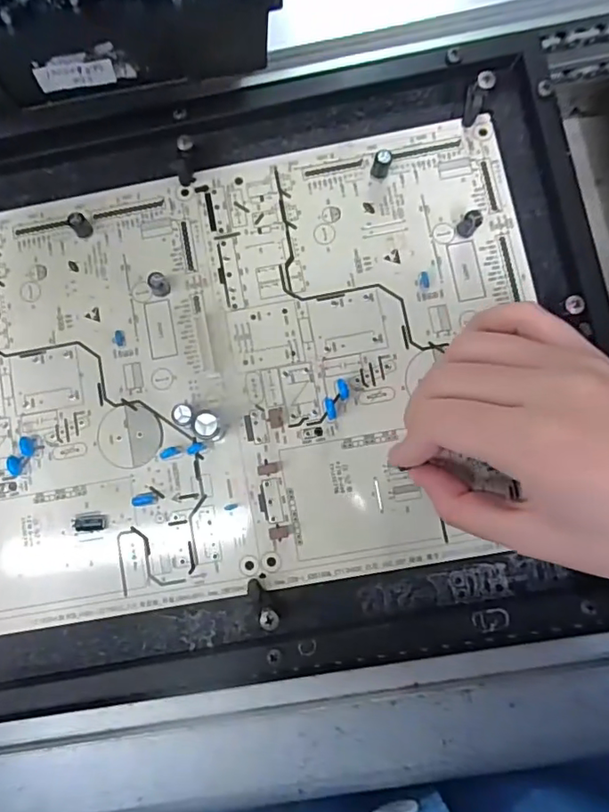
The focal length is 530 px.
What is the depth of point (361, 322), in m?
0.239
